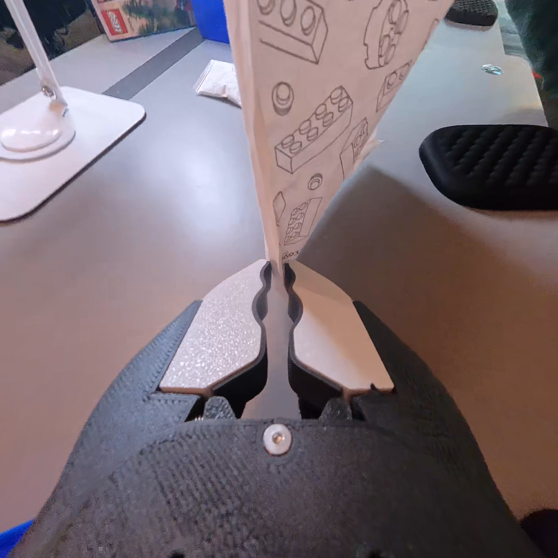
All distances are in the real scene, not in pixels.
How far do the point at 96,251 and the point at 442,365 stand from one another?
0.988 ft

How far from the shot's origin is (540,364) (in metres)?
0.173

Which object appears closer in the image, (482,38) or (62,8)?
(482,38)

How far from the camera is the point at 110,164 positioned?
269mm

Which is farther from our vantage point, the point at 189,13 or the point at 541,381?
the point at 189,13

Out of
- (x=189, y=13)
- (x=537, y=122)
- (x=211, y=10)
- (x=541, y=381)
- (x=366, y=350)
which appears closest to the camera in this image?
(x=366, y=350)

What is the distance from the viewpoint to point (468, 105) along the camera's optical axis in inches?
13.52

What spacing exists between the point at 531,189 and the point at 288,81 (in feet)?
0.996

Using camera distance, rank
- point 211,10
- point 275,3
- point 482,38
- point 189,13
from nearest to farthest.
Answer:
point 275,3 < point 211,10 < point 189,13 < point 482,38

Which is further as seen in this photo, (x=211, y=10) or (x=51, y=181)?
(x=211, y=10)

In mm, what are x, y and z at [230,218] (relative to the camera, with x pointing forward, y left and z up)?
(234, 48, 60)

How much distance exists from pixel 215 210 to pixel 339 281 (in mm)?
142

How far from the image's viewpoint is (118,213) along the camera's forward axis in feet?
0.767

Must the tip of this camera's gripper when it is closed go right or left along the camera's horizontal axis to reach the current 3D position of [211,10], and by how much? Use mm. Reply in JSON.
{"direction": "left", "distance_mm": 115}

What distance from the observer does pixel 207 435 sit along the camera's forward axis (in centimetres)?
5.0

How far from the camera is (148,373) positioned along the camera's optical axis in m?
0.067

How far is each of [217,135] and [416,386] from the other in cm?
33.7

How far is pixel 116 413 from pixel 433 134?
0.379 m

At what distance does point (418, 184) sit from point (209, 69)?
1.115 feet

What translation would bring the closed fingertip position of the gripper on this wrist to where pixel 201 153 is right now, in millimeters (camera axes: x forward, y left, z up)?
(137, 93, 141)

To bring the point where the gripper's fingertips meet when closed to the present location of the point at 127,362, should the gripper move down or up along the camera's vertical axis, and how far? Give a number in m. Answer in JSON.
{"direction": "down", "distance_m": 0.069}

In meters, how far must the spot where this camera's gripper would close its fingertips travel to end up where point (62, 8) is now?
2.493

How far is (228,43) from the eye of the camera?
0.433m

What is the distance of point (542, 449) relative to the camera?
0.486 ft

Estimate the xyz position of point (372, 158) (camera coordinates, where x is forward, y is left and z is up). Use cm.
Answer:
(28.2, -11.2, 14.5)

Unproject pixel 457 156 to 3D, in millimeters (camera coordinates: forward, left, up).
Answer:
(258, -197, 135)

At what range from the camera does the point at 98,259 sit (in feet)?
0.683
